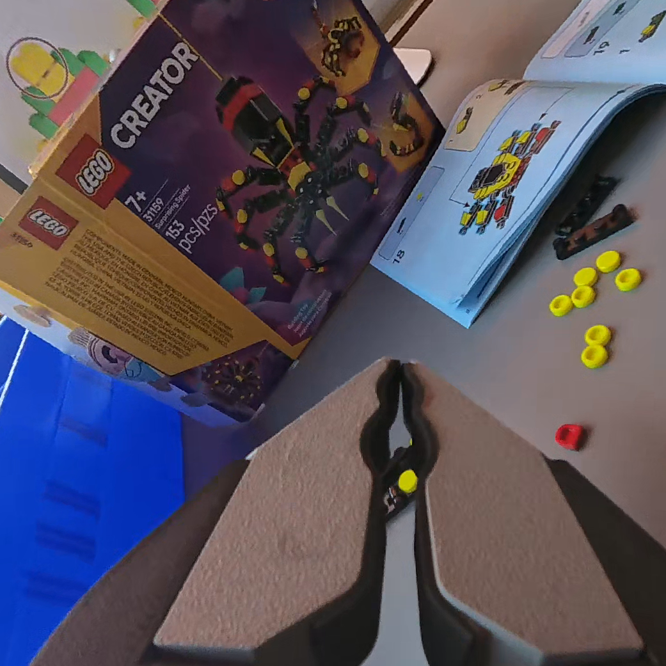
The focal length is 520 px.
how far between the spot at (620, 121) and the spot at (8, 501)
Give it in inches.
It's about 11.5 inches.
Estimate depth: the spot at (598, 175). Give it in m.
Around 0.209 metres.
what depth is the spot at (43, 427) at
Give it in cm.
About 25.3 centimetres.
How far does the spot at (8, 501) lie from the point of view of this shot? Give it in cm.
That's 20.8 centimetres.
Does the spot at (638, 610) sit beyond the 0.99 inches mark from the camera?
Yes.
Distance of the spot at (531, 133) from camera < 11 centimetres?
No.
